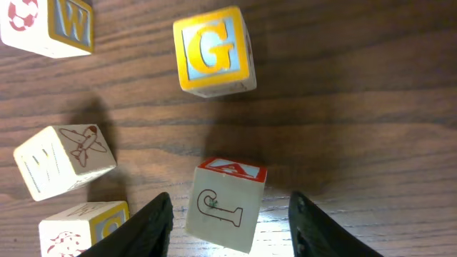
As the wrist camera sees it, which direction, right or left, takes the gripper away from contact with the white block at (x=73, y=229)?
right

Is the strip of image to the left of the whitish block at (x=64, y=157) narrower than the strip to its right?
yes

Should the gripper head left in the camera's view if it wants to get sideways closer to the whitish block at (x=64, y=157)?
yes

